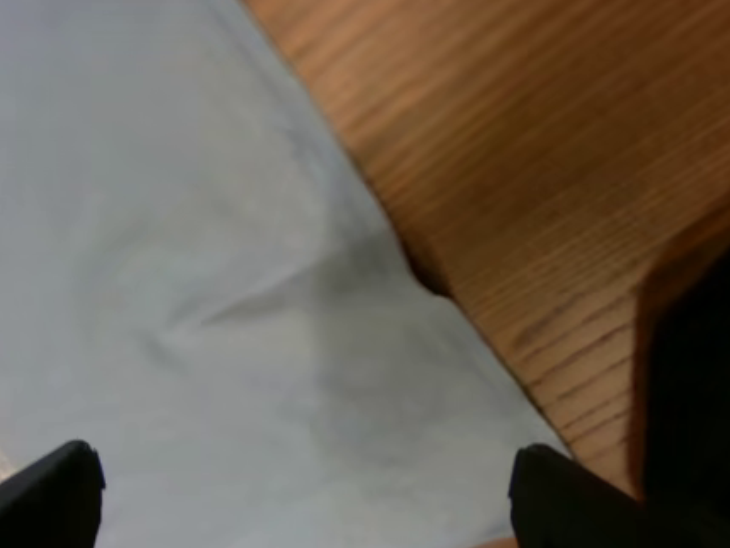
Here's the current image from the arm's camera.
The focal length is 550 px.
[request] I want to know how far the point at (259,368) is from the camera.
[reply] 24.1 centimeters
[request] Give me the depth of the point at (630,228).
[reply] 20.5 centimeters
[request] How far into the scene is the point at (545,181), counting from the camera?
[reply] 20.2 centimeters
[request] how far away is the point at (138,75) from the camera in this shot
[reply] 20.3 centimeters
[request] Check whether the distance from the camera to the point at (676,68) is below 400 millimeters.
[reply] Yes
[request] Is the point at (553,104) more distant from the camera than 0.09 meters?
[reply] Yes
